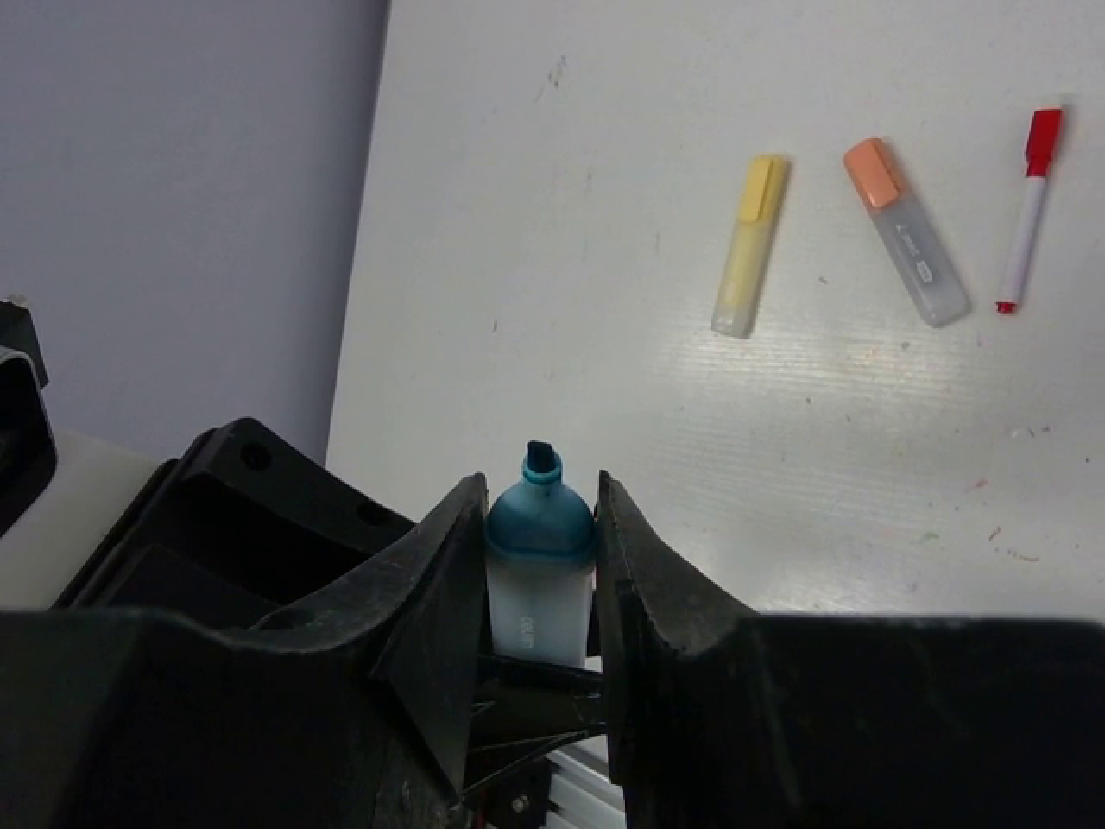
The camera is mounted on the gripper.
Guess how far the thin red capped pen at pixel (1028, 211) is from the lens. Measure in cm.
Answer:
about 35.3 centimetres
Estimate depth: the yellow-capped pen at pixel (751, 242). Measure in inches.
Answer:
about 17.5 inches
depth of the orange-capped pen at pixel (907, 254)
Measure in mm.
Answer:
about 382 millimetres
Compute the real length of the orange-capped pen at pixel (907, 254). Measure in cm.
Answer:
about 11.8 centimetres
